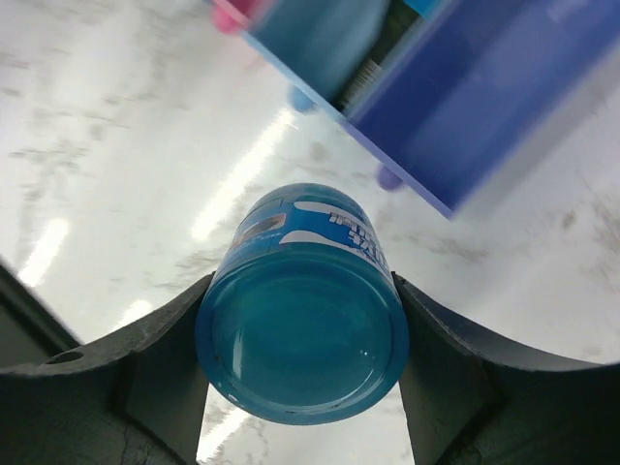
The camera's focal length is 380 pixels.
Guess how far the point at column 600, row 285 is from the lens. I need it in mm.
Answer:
Somewhere near 248 millimeters.
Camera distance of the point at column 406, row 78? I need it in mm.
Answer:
Maybe 245 millimeters.
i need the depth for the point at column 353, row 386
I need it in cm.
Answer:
Its depth is about 11.0 centimeters.
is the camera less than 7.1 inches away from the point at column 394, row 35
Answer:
no
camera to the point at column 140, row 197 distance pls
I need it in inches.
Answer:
12.5 inches, roughly.
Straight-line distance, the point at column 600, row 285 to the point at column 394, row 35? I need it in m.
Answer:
The distance is about 0.210 meters.
